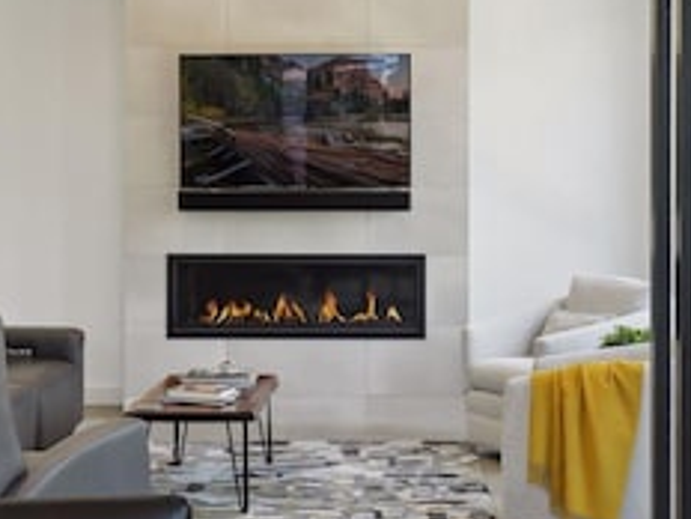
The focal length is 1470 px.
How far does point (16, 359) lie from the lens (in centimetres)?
650

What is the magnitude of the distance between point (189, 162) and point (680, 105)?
14.5 ft

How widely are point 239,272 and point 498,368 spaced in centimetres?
164

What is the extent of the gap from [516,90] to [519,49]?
223mm

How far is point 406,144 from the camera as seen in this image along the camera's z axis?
7361 millimetres

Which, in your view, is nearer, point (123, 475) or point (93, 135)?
point (123, 475)

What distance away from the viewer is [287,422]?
7.47 m

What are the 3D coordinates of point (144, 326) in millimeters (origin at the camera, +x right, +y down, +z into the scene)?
(-1010, 334, 7479)

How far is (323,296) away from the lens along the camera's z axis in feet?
24.6

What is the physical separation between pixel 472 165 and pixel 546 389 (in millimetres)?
3040

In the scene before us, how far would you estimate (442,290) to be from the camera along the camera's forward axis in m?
7.42

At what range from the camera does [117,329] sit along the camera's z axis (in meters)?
7.98

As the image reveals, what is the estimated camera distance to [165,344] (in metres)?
7.48

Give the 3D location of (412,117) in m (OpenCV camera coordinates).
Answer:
(0.34, -0.71, 7.35)

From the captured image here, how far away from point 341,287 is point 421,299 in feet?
1.36

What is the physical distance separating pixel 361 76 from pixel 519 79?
98 cm

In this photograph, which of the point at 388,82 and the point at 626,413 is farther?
the point at 388,82

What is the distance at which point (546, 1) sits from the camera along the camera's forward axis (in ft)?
25.5

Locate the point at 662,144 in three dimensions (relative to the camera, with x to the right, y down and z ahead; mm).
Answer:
(713, -258, 3269)

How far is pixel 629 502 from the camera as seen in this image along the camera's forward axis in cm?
493
